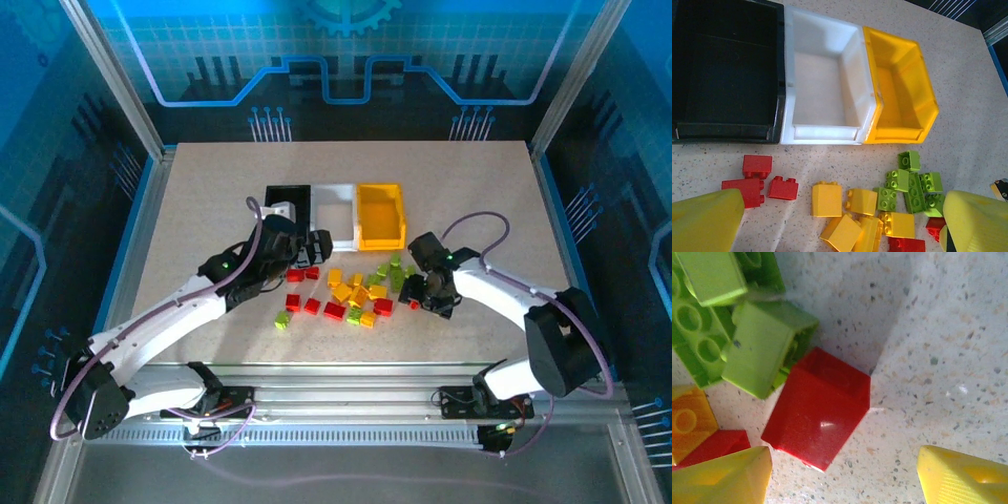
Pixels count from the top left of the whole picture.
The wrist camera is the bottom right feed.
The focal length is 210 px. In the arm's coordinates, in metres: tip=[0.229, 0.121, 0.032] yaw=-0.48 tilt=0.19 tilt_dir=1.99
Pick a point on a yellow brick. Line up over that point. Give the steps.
Yellow brick: at (690, 422)
Where the gripper would land: (849, 427)
Error right in the picture ≈ -0.086 m
Error up in the picture ≈ 0.005 m
Picture right, in the arm's axes = (cos(yaw), sin(yaw)) = (cos(-0.48), sin(-0.48)) = (0.887, -0.462)
Picture up, in the arm's axes = (-sin(yaw), cos(yaw)) = (0.462, 0.887)
Move = error right × picture right + error up × picture up = -0.086 × (0.887, -0.462) + 0.005 × (0.462, 0.887) = (-0.074, 0.044) m
New position = tip + move = (0.229, 0.121) + (-0.074, 0.044) = (0.155, 0.165) m
Length of the move = √((-0.074)² + 0.044²) = 0.086 m
Lined up before the move (within 0.02 m)? 0.086 ≥ 0.02, so no
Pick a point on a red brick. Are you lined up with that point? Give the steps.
Red brick: at (819, 416)
Where the gripper would land: (849, 427)
Error right in the picture ≈ -0.008 m
Error up in the picture ≈ 0.024 m
Picture right, in the arm's axes = (cos(yaw), sin(yaw)) = (cos(-0.48), sin(-0.48)) = (0.887, -0.462)
Picture up, in the arm's axes = (-sin(yaw), cos(yaw)) = (0.462, 0.887)
Move = error right × picture right + error up × picture up = -0.008 × (0.887, -0.462) + 0.024 × (0.462, 0.887) = (0.004, 0.025) m
New position = tip + move = (0.229, 0.121) + (0.004, 0.025) = (0.233, 0.146) m
Length of the move = √(0.004² + 0.025²) = 0.025 m
Lined up (within 0.02 m)? 0.025 ≥ 0.02, so no
